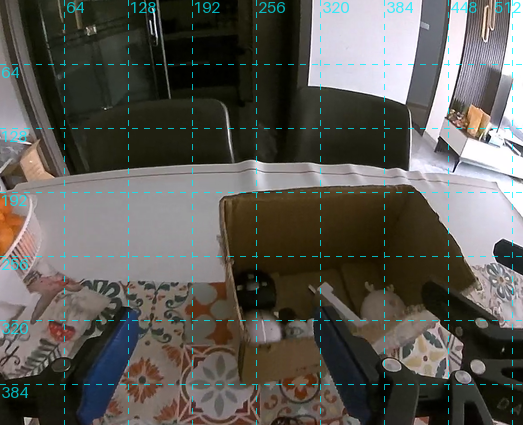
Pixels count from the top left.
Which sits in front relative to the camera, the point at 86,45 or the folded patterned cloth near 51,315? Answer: Closer: the folded patterned cloth near 51,315
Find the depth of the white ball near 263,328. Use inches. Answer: About 11.2in from the camera.
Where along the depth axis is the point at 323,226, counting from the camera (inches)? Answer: Close to 12.5in.
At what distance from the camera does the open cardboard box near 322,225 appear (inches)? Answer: It's 12.4in away.
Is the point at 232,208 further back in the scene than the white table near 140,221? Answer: nope
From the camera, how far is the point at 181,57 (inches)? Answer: The camera is 56.2in from the point at 181,57.
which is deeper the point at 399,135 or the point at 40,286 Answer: I'd go with the point at 399,135.
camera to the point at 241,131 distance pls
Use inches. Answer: It's 66.5in away.
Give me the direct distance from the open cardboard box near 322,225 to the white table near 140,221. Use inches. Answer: Just about 12.4in.
